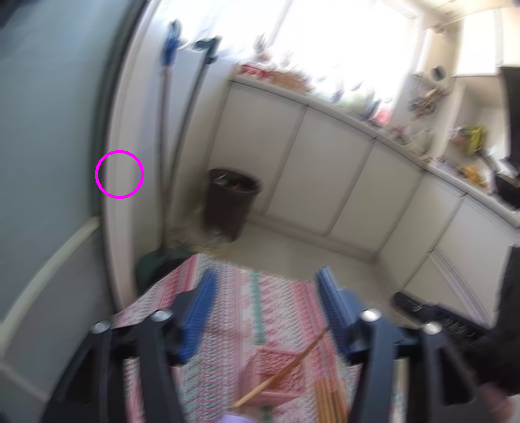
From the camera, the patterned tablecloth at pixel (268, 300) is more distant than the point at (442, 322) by 37.4 cm.
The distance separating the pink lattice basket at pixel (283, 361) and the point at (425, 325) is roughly 27.9 cm.
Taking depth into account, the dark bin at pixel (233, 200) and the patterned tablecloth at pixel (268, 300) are 54.3 cm apart.
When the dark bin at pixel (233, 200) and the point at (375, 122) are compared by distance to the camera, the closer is the dark bin at pixel (233, 200).
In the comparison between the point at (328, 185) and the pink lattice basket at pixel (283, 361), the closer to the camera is the pink lattice basket at pixel (283, 361).
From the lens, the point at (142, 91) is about 24.4 cm away.
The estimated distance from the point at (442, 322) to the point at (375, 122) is 144.1 cm.
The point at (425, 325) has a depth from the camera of 6.2 cm.
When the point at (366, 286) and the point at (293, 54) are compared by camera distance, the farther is the point at (293, 54).
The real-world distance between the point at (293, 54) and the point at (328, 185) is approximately 111.6 cm.
